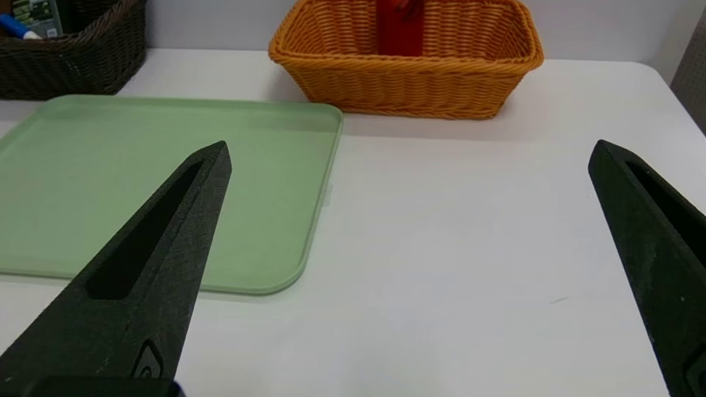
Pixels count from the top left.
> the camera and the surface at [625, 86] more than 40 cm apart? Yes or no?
Yes
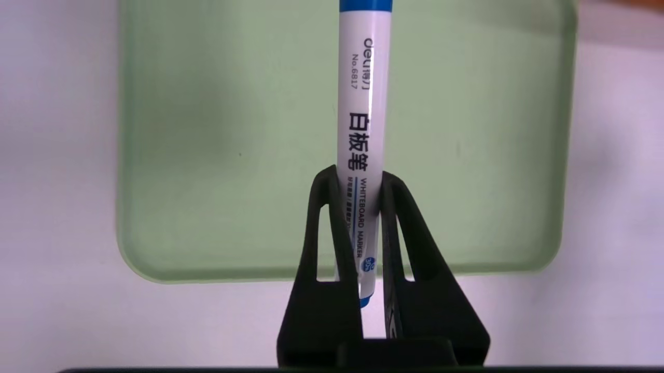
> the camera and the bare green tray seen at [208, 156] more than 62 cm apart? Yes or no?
No
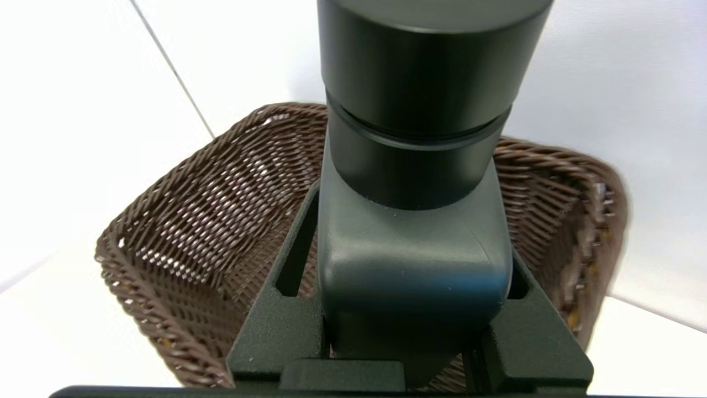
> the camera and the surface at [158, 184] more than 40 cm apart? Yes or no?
No
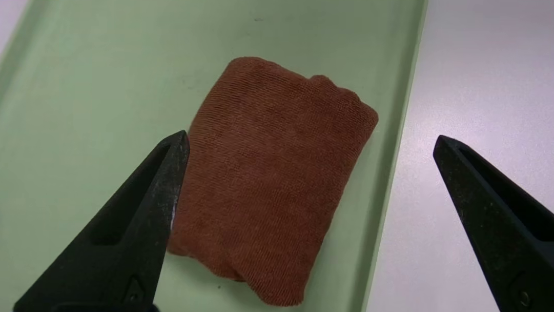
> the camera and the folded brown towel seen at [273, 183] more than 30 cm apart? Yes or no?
No
